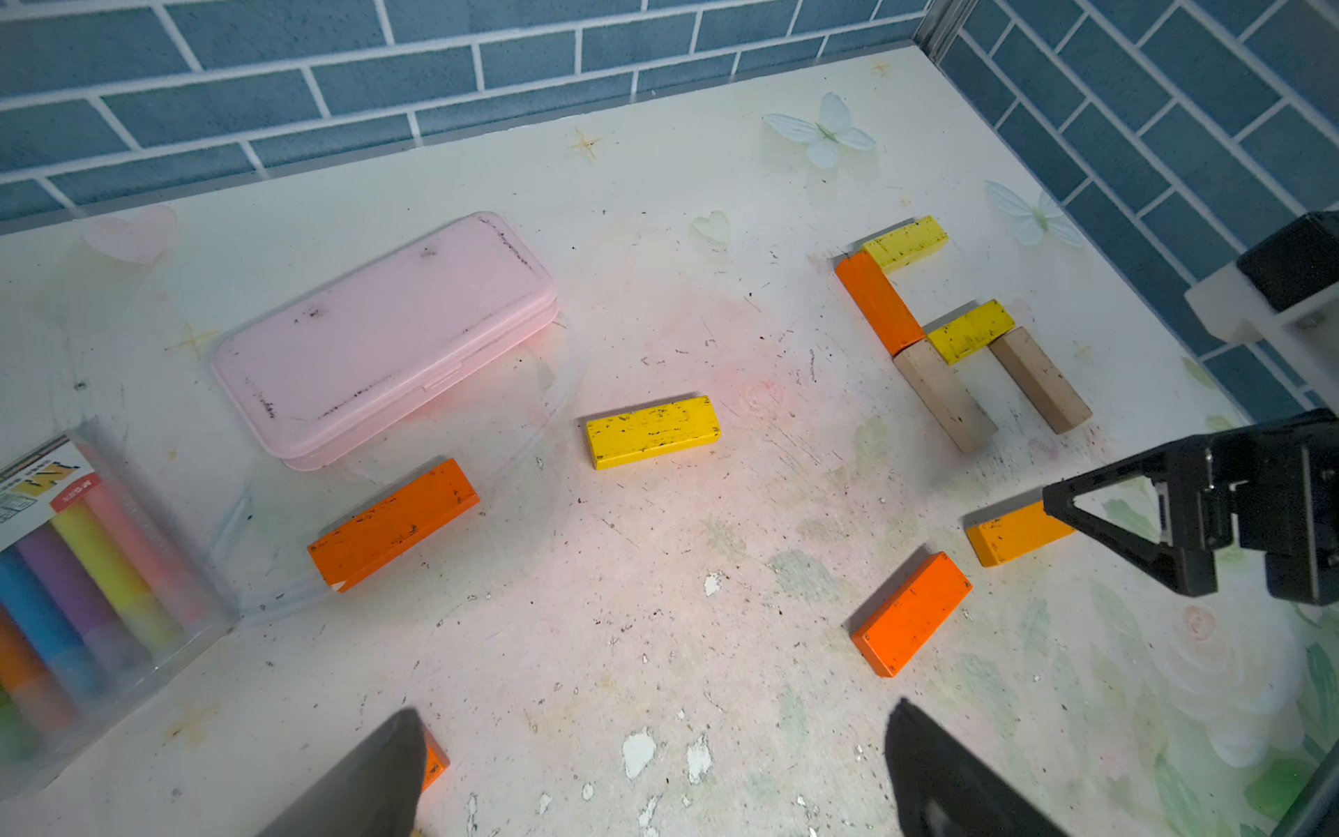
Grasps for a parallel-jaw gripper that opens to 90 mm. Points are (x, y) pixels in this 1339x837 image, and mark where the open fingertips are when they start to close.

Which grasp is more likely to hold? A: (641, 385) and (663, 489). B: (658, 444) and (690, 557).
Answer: A

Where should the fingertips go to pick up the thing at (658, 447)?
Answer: [[642, 400], [662, 472]]

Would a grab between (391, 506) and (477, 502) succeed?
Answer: No

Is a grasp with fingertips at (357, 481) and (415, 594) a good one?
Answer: Yes

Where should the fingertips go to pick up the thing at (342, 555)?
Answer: [[381, 489], [423, 562]]

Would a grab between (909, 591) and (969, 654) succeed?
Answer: No

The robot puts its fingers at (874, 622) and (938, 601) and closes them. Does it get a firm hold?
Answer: No

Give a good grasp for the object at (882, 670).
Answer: [[880, 576], [935, 648]]

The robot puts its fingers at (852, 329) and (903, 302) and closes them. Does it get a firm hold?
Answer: Yes

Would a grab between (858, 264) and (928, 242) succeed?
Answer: No

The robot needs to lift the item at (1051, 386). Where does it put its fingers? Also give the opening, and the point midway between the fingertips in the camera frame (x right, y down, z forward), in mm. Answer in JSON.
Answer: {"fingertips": [[928, 312], [973, 379]], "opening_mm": 65, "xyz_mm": [252, -80, 401]}

